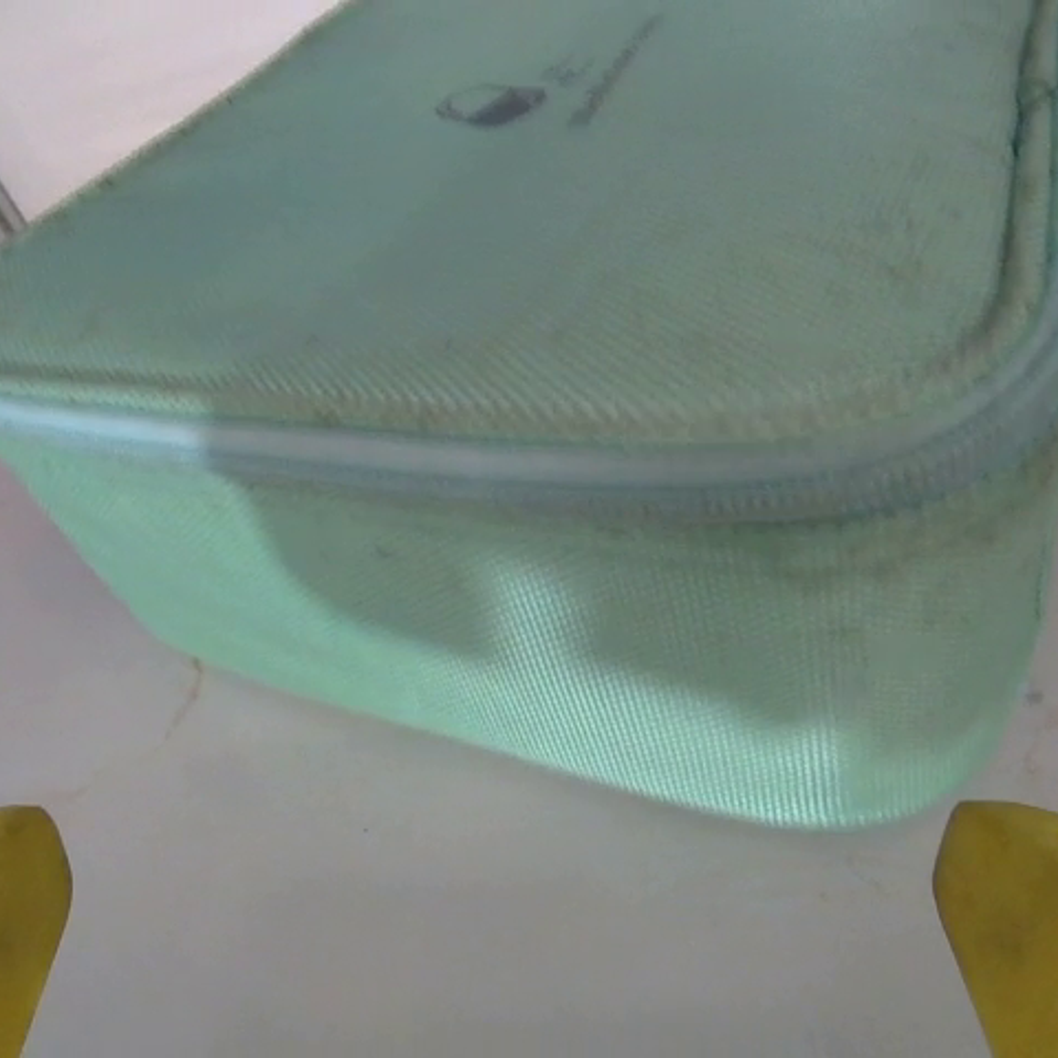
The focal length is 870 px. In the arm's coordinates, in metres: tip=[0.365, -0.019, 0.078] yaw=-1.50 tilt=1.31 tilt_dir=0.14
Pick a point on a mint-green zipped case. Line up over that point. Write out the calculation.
Mint-green zipped case: pixel (549, 397)
Spot straight below the gripper: (595, 1051)
Error right in the image ~ 0.013 m (measured in the arm's xy plane; from this camera angle, the point appears left of the landing spot)
Error up in the image ~ 0.044 m
Image right, in the arm's axes = (cos(yaw), sin(yaw)) = (cos(-1.50), sin(-1.50)) = (0.071, -0.997)
Image up, in the arm's axes = (-sin(yaw), cos(yaw)) = (0.997, 0.071)
Move = error right * image right + error up * image up = 0.013 * (0.071, -0.997) + 0.044 * (0.997, 0.071) = (0.045, -0.010) m
Goal = tip + move = (0.365, -0.019) + (0.045, -0.010) = (0.410, -0.029) m
Length of the move = sqrt(0.045**2 + (-0.010)**2) = 0.046 m
Lined up before moving (within 0.02 m)? 0.046 >= 0.02, so no
